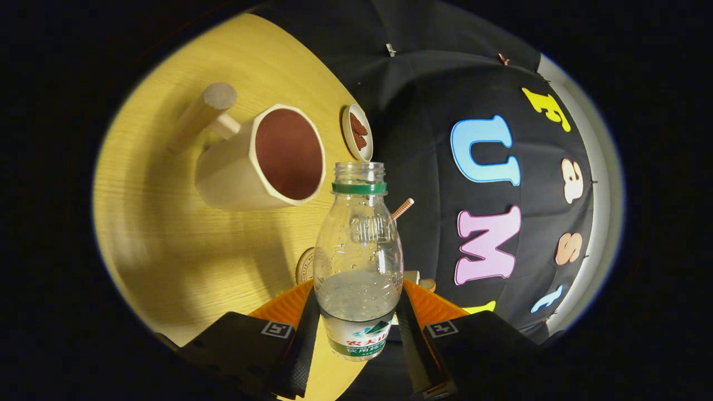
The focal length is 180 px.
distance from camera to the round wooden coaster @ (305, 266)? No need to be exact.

Approx. 32 centimetres.

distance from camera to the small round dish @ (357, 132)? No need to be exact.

Approx. 55 centimetres.

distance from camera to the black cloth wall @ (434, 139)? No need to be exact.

Approx. 61 centimetres.

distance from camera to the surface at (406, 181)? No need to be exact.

Approx. 65 centimetres.

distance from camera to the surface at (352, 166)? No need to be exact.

Approx. 9 centimetres.

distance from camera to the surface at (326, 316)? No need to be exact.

Approx. 10 centimetres.

